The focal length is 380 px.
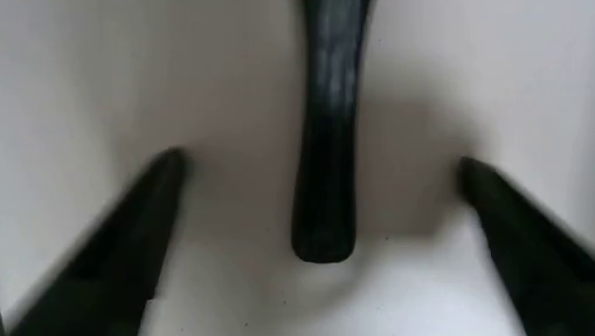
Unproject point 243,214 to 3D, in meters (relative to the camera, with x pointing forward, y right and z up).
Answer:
(0.133, -0.019, -0.016)

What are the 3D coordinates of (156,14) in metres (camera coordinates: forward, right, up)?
(0.123, -0.046, 0.049)

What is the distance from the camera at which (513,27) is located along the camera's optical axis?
0.125m

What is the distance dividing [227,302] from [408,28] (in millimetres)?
113

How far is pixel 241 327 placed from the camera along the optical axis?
13.9 centimetres

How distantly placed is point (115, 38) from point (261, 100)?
2.01 inches

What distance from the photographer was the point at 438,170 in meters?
0.134

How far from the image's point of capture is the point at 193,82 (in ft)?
0.416

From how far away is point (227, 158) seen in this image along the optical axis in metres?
0.130

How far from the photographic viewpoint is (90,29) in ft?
0.404

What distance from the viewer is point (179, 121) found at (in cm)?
12.8

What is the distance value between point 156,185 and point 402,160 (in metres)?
0.081

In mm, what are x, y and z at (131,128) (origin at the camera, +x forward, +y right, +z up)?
(128, -56, 13)

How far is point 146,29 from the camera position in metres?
0.124

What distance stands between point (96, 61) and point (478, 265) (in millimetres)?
152

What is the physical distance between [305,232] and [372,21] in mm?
71

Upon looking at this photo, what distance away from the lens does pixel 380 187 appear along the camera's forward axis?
0.441 feet

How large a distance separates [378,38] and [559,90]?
0.067 meters
